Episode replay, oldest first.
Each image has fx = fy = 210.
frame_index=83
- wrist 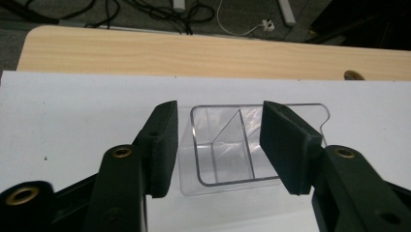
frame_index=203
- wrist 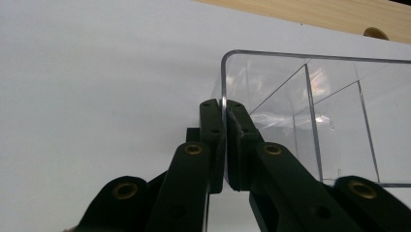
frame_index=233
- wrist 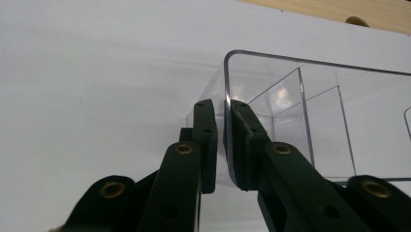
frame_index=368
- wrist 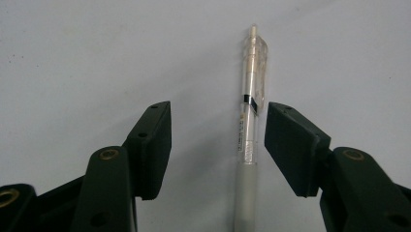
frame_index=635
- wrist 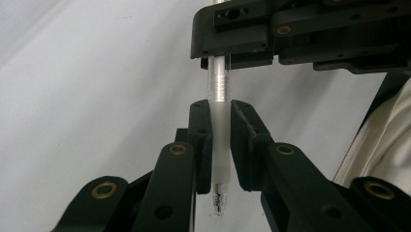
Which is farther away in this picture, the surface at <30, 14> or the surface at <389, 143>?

surface at <389, 143>

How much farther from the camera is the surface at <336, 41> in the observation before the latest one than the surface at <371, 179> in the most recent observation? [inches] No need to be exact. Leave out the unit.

3

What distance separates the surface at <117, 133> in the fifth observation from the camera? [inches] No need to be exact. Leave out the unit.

6

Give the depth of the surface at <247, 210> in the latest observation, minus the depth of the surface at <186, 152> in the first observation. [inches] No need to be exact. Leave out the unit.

-4

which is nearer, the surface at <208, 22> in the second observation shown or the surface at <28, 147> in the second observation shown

surface at <28, 147> in the second observation shown

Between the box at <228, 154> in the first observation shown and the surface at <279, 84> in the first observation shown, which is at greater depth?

surface at <279, 84> in the first observation shown

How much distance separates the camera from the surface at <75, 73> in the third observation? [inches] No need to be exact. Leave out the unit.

7

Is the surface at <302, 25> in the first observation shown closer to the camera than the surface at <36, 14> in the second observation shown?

No.

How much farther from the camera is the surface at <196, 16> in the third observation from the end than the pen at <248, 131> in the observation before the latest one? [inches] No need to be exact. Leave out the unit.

3

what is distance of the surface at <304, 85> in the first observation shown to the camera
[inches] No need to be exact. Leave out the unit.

13

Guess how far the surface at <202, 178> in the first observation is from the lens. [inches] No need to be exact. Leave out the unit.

10

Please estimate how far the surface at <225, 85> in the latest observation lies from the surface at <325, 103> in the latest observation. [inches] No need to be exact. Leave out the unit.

5

